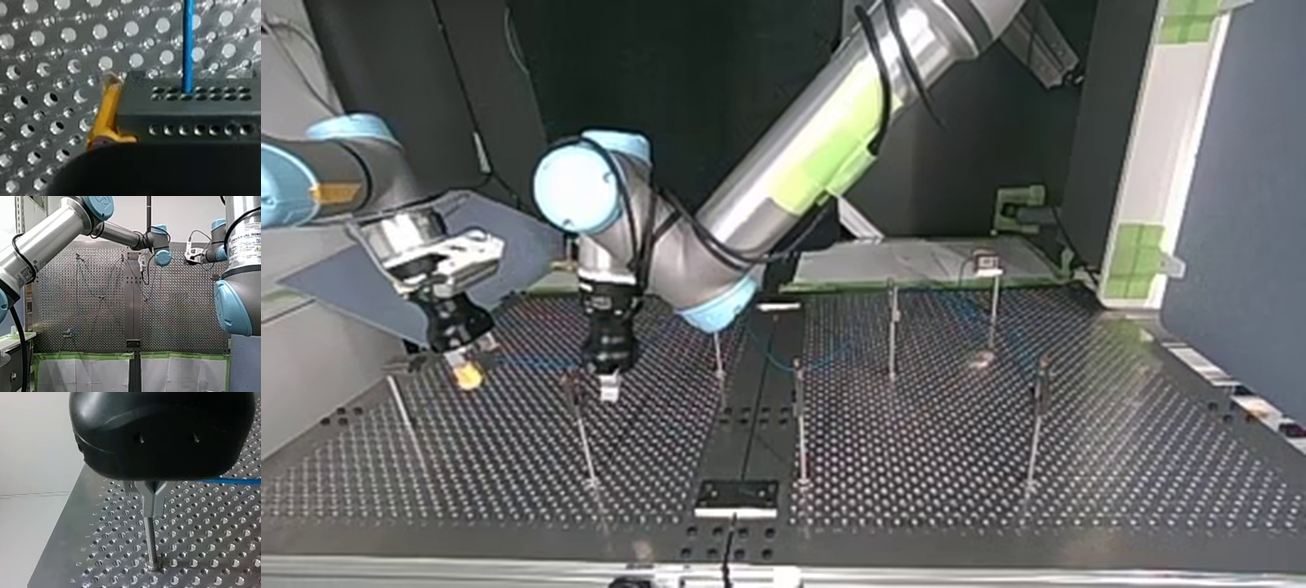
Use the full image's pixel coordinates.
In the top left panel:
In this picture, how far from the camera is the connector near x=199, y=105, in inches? approx. 4.5 inches
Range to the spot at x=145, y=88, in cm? approx. 12.3 centimeters
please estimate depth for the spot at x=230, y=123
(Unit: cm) approx. 11.0 centimeters
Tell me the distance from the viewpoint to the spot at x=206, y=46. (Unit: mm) approx. 283 millimeters
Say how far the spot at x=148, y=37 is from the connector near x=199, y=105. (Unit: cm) approx. 17.8 centimeters
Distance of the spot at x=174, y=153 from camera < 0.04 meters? no
